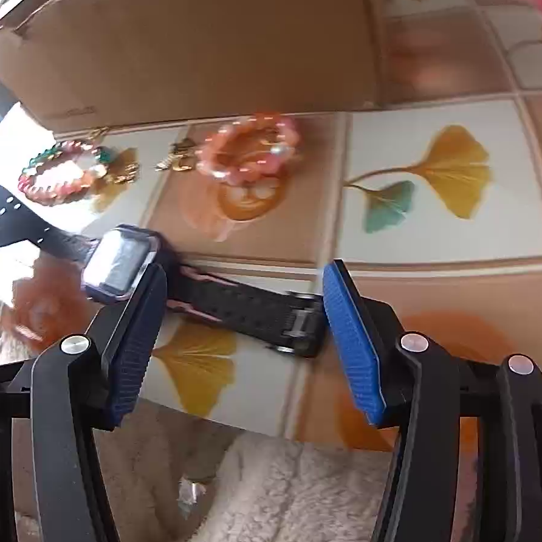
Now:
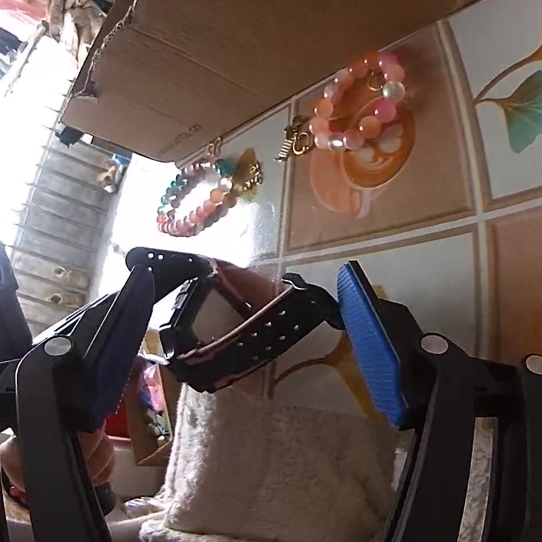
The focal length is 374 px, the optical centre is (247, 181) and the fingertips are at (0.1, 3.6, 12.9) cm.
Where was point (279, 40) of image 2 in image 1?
[208, 68]
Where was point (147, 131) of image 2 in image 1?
[46, 93]
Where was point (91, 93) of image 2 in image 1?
[20, 35]
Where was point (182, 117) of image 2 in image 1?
[84, 95]
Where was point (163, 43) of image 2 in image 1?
[111, 24]
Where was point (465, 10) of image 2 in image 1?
[368, 112]
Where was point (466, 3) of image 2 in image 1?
[372, 108]
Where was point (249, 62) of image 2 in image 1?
[171, 74]
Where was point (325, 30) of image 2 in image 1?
[249, 78]
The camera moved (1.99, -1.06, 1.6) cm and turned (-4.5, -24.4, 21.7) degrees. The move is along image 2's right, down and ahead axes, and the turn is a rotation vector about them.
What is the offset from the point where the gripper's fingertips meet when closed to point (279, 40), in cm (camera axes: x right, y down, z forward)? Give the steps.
Same point in image 1: (208, 68)
Lens distortion: too large to triangulate
Depth ~ 17.6 cm
Right of the camera ~ 1.6 cm
Down from the camera ~ -7.0 cm
Offset = (right, down, depth) - fingertips = (1.6, -7.0, 17.6) - (0.1, 3.6, 12.9) = (1.5, -10.6, 4.7) cm
Between the fingers? no
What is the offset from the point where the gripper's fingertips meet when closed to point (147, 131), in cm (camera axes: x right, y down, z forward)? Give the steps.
Same point in image 1: (46, 93)
Lens distortion: too large to triangulate
Depth ~ 28.9 cm
Right of the camera ~ -8.0 cm
Down from the camera ~ -4.0 cm
Offset = (right, down, depth) - fingertips = (-8.0, -4.0, 28.9) - (0.1, 3.6, 12.9) = (-8.1, -7.6, 16.0) cm
Between the fingers? no
